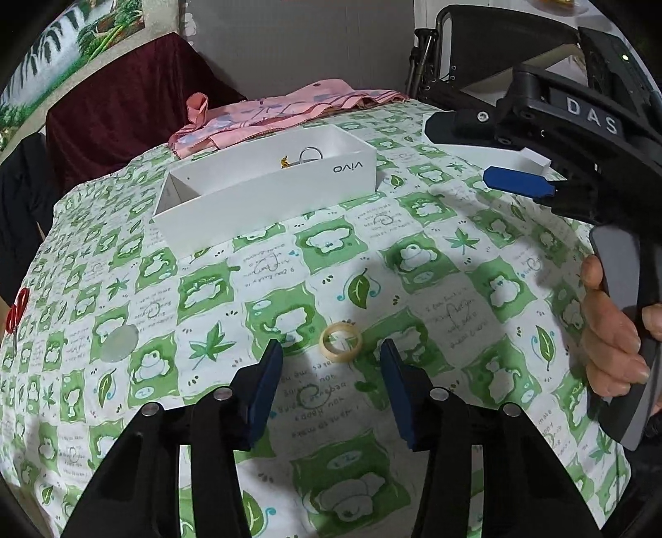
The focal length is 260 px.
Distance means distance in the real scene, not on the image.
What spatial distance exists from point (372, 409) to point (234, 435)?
0.065 metres

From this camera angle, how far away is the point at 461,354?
120 mm

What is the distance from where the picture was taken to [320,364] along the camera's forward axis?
123mm

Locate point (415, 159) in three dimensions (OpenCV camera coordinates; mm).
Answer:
(98, -144, 266)

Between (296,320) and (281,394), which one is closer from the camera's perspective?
(281,394)

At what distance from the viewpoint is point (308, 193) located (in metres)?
0.194

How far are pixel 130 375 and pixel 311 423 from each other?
0.393 feet

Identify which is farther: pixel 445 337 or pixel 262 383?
pixel 445 337

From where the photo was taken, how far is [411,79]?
2.014 ft

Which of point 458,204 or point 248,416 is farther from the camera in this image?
point 458,204

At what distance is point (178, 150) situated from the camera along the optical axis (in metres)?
0.337

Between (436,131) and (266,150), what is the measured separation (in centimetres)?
18.8

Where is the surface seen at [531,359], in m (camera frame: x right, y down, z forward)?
(0.116, 0.045, 0.109)

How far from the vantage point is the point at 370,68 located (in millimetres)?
643

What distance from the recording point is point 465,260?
0.530 feet

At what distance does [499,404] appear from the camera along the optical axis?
98mm

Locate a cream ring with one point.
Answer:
(341, 342)

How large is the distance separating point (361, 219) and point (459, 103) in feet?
2.017
